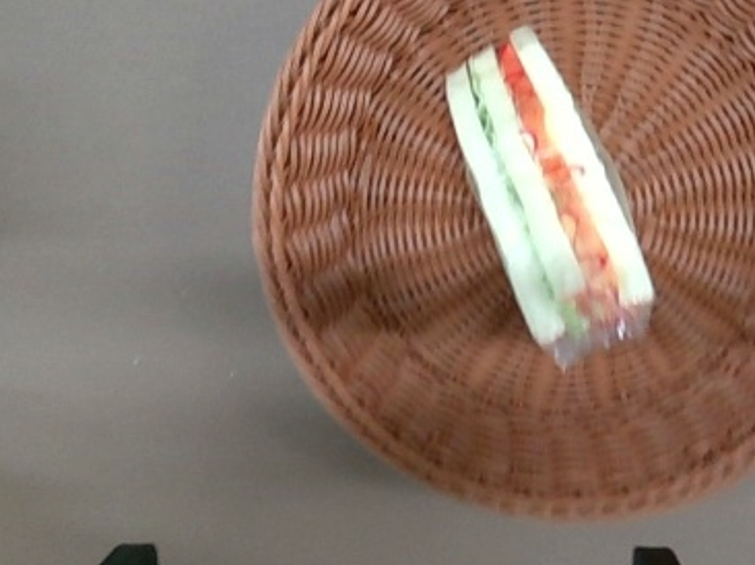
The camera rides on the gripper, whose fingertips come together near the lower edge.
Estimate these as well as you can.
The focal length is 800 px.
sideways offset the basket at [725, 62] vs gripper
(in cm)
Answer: Best guess: 13.8 cm to the right.
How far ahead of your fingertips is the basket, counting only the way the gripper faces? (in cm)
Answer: The basket: 23.7 cm.
